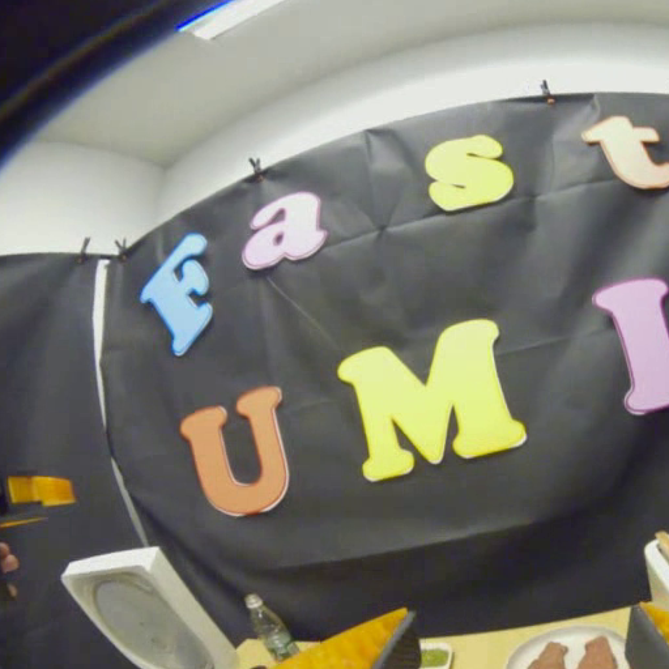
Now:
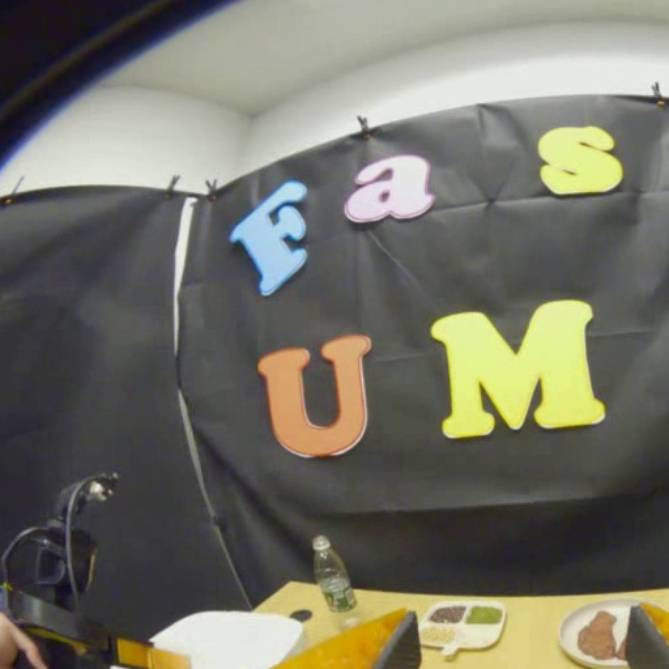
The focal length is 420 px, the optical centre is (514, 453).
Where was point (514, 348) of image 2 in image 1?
[422, 378]
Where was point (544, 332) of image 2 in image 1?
[451, 357]
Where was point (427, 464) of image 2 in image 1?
[356, 509]
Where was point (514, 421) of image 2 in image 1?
[433, 455]
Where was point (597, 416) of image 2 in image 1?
[518, 437]
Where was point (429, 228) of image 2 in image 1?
[324, 265]
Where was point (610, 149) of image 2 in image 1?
[499, 156]
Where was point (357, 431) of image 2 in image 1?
[281, 485]
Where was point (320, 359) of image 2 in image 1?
[236, 415]
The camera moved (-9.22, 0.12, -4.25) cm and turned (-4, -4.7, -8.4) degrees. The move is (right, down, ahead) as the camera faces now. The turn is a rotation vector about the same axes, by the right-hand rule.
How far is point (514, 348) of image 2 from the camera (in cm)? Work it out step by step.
Same point in image 1: (422, 378)
Lens distortion: too large to triangulate
Depth by eye ≈ 89.2 cm
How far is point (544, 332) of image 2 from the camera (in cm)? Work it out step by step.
Same point in image 1: (451, 357)
Lens distortion: too large to triangulate
Depth by eye ≈ 87.5 cm
